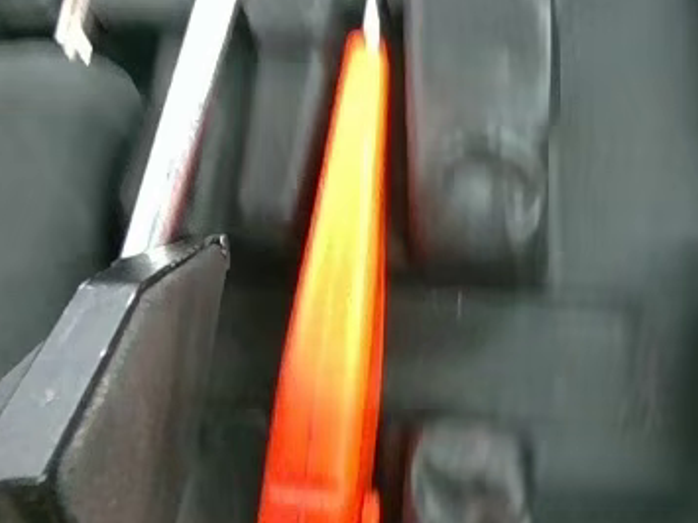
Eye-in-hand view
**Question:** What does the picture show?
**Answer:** A blurry close-up shows a long, tapered orange object on a dark molded surface, with a dark gripper-like part at the left and a shiny metal rod beyond it.

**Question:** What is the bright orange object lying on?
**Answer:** The bright orange object is lying on a dark molded surface with recesses.

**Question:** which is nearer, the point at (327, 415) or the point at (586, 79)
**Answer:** point at (327, 415)

